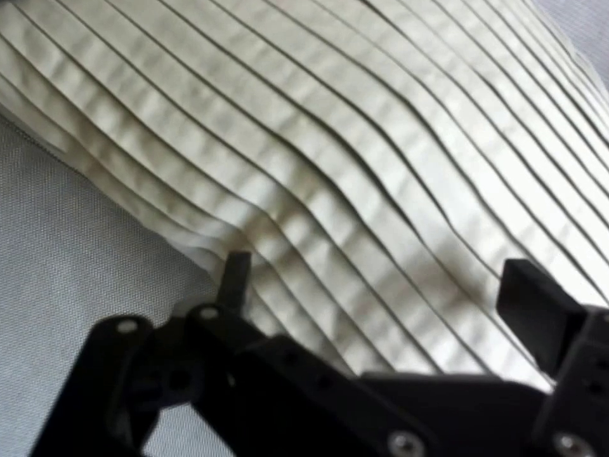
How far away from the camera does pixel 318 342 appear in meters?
0.18

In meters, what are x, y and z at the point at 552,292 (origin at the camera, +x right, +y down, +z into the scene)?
(0.070, 0.018, 0.135)

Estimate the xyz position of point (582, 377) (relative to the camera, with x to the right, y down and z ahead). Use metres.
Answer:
(0.052, 0.028, 0.090)

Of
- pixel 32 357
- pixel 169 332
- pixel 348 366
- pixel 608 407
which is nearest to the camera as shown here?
pixel 608 407

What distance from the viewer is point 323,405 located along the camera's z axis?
0.257ft

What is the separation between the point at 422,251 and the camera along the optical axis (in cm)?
18.3

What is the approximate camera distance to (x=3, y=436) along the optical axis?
260 mm

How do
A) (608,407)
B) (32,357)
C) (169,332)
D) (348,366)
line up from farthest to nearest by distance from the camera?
1. (32,357)
2. (348,366)
3. (169,332)
4. (608,407)

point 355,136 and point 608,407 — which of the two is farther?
point 355,136

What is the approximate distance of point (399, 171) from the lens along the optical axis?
18.2cm

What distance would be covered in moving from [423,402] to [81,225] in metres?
0.23

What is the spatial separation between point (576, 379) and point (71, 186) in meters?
0.26

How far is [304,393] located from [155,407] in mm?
50

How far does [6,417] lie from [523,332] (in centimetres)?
27.6

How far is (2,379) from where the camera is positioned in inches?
10.28

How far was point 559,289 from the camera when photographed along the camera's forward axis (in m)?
0.14

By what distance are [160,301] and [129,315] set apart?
6.61 inches

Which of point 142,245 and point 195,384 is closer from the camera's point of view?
point 195,384

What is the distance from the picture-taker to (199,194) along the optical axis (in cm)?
18.6

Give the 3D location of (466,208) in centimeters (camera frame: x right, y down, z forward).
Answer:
(6.3, -0.8, 18.6)

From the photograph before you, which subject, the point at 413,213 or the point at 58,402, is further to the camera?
the point at 413,213

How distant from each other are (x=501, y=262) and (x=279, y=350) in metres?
0.12

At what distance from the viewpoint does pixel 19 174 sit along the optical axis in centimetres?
25.7
